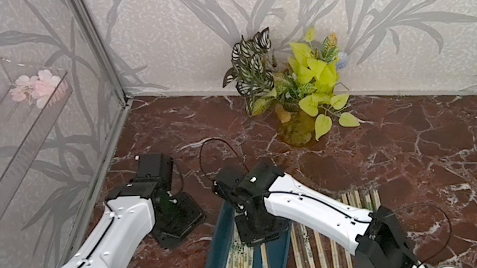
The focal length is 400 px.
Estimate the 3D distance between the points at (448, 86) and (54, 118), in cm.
106.5
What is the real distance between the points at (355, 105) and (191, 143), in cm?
49.0
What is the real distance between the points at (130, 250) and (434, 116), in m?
0.914
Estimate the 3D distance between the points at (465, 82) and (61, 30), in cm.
113.1
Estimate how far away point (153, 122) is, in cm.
116.9
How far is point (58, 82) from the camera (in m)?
0.756
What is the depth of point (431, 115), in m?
1.187
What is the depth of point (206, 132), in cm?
114.6
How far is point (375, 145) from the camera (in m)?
1.116
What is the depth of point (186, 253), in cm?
91.8
